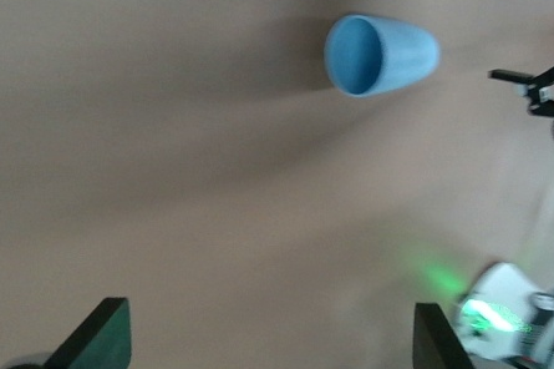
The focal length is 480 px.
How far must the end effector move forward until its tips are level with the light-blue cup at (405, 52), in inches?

~12.2 inches

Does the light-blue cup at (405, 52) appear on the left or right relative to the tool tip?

right

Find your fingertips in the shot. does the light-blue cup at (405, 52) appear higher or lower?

higher

